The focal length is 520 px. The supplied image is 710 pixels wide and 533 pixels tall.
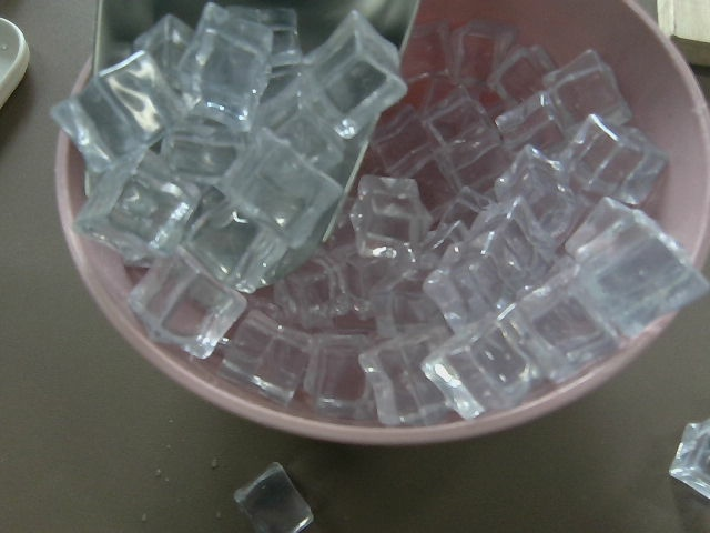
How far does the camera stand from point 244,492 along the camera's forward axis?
204 millimetres

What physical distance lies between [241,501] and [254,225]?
12.8 cm

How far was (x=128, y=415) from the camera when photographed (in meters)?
0.217

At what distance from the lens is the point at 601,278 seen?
5.62 inches

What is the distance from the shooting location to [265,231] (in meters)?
0.127

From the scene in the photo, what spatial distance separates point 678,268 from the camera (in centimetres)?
13.3

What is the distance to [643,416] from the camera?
0.215 meters

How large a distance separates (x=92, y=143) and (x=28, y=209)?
166 millimetres

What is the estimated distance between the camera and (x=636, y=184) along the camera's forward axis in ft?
0.567

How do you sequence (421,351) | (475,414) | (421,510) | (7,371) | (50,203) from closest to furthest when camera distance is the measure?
(475,414) → (421,351) → (421,510) → (7,371) → (50,203)

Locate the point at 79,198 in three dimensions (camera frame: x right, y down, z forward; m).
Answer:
(-0.082, -0.021, 0.153)

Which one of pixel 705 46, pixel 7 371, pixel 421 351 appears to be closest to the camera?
pixel 421 351

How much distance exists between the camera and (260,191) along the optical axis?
0.411 feet

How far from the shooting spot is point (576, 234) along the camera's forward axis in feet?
0.544

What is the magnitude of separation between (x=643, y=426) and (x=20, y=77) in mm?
364

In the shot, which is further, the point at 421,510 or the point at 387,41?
the point at 421,510

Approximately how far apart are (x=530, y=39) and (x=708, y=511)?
7.90 inches

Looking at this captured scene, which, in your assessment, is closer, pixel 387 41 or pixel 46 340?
pixel 387 41

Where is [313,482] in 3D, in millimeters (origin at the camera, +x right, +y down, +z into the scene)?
(-17, 85, 205)

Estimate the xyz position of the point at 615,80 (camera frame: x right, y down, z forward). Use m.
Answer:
(0.093, -0.068, 0.185)

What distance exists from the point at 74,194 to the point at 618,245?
0.516ft

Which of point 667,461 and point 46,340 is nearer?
point 667,461

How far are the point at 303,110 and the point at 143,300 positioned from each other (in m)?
0.065
